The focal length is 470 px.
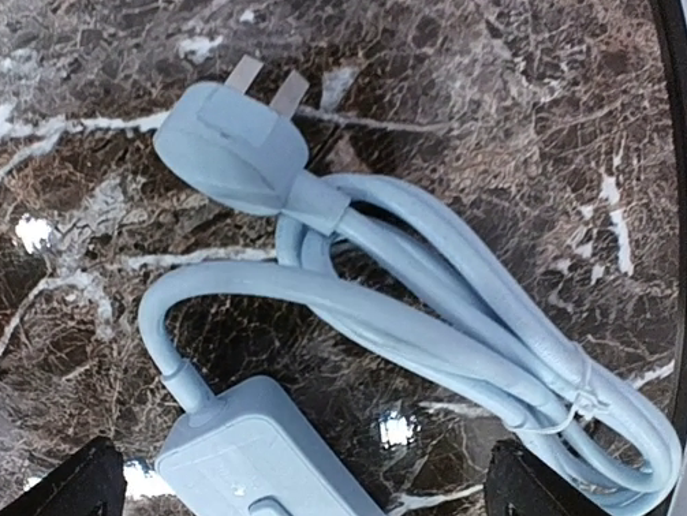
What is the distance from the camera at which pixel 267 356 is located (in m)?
0.146

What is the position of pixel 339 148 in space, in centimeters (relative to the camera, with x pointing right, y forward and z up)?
(-0.1, 13.3, 3.2)

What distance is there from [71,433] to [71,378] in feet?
0.083

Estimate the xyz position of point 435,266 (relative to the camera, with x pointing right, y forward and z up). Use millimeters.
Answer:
(24, 120, -2)

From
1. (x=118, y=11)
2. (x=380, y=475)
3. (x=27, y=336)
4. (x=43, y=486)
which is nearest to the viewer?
(x=43, y=486)

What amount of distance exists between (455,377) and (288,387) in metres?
0.056

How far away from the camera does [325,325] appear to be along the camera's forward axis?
0.476 ft

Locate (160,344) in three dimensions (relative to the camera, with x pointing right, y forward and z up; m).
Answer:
(-0.049, 0.119, -0.024)

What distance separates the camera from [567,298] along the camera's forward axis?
15.3 cm

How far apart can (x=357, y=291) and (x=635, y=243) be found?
119 mm

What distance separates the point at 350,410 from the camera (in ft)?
0.504

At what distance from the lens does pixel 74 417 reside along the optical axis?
14.5 cm

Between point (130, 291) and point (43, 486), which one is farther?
point (130, 291)

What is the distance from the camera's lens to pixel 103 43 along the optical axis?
0.385 ft

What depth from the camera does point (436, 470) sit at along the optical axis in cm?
16.4

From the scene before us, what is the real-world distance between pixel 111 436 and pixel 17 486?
65mm

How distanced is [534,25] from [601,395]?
0.375 feet

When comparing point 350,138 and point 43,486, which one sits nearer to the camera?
point 43,486

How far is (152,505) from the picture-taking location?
6.20 inches

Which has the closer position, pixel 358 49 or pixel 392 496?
pixel 358 49

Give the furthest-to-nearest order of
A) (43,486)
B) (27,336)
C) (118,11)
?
(27,336), (118,11), (43,486)

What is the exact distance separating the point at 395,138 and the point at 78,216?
100 millimetres

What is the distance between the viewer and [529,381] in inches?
4.66
